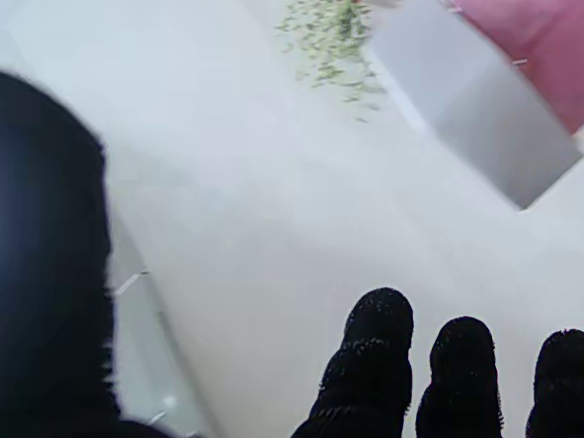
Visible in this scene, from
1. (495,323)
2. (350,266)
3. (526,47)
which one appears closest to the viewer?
(526,47)

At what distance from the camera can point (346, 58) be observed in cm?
70.1

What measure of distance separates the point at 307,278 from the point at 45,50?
0.678 meters

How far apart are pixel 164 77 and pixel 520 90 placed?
0.816 m

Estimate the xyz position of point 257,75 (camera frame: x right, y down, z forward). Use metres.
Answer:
(-0.044, -0.201, 0.787)

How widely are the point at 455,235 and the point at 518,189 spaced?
1.425ft

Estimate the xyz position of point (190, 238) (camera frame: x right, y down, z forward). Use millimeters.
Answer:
(-135, 27, 817)

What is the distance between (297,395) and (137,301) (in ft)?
1.010

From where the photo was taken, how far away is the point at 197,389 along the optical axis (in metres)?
0.764

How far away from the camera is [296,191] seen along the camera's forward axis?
723 mm

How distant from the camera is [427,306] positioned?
58.4 centimetres

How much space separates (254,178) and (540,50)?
63.8 cm

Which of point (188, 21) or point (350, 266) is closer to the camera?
point (350, 266)

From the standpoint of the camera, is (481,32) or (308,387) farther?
(308,387)

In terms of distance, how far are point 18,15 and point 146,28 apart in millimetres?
336

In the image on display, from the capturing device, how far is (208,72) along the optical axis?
0.842 metres

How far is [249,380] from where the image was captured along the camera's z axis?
71.3 centimetres

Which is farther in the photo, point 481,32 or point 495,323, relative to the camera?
point 495,323

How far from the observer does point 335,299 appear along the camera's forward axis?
0.659 metres

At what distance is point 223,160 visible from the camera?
804mm

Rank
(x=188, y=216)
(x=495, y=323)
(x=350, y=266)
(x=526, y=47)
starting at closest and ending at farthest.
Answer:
(x=526, y=47), (x=495, y=323), (x=350, y=266), (x=188, y=216)

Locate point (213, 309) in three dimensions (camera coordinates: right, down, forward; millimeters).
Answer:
(-97, 121, 772)

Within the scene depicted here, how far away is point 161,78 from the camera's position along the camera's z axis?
895 millimetres
